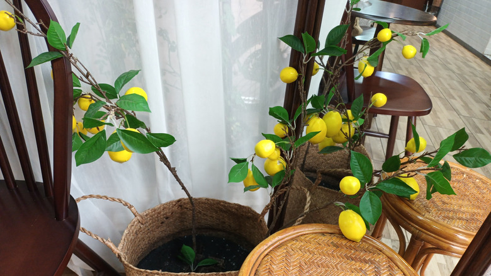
**Question:** Set the gripper width for the round stool seat at (440, 215): how wide is it?
(A) 289 millimetres (B) 63 millimetres (C) 134 millimetres (D) 621 millimetres
**Answer:** A

**Question:** How wide do my fingers need to spread to hold the yellow lemon at (352, 225)?
(A) 106 millimetres (B) 60 millimetres
**Answer:** B

**Question:** Need depth of the round stool seat at (440, 215) from the camera.
(A) 2215 millimetres (B) 1190 millimetres (C) 4123 millimetres (D) 639 millimetres
**Answer:** B

